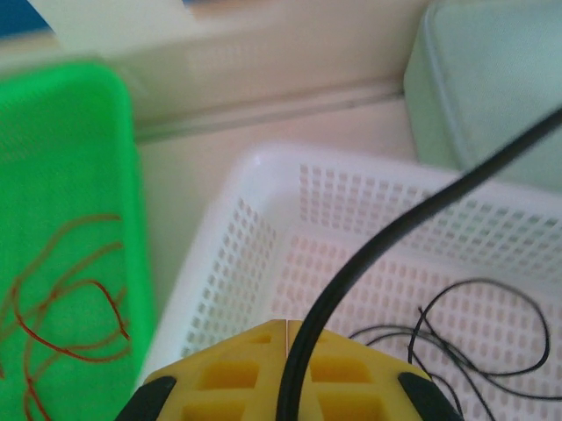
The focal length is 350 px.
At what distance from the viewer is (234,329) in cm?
29.0

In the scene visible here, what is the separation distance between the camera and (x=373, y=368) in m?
0.066

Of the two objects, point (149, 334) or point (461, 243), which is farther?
point (461, 243)

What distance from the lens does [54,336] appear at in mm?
336

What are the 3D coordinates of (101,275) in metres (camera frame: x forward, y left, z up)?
(0.351, 0.184, -0.067)

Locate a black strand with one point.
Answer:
(422,210)

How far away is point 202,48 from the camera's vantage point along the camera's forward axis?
1.144ft

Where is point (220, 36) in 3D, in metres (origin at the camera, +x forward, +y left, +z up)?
(0.338, 0.060, 0.171)

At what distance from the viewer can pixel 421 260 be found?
0.315 m

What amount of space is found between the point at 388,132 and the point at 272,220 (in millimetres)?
168

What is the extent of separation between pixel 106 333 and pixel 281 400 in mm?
333

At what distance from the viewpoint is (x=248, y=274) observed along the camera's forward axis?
0.976ft

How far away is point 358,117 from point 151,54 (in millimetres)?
230

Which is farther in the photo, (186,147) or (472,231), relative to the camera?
(186,147)

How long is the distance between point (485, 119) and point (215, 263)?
238 mm

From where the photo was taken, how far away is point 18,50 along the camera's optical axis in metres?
0.326

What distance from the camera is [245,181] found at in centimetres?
26.2

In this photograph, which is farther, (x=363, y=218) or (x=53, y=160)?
(x=53, y=160)
